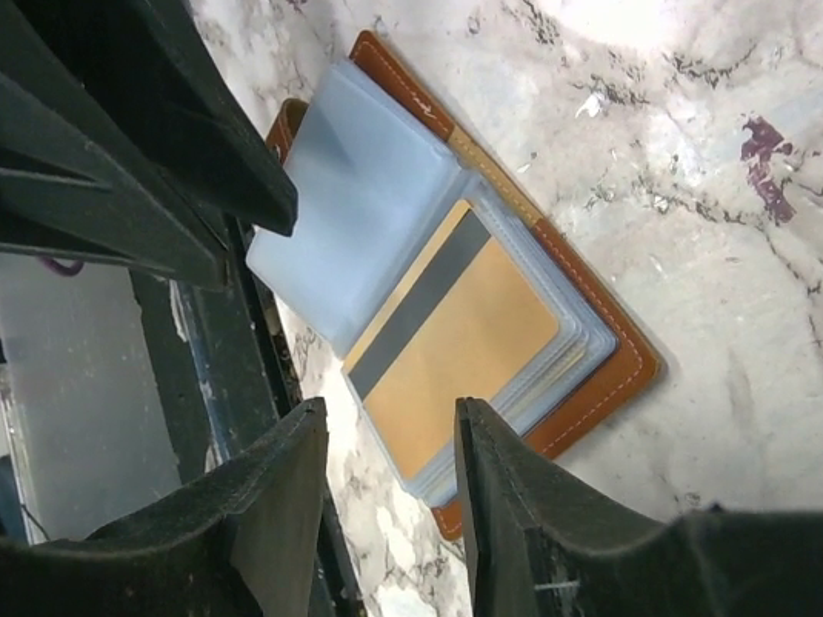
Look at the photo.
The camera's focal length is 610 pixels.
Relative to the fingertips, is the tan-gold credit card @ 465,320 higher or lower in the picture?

Higher.

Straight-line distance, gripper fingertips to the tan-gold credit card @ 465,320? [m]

0.051 m.

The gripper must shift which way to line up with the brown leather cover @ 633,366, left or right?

Right.

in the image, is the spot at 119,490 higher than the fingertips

No.

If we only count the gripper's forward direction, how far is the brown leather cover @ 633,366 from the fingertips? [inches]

0.6 in.

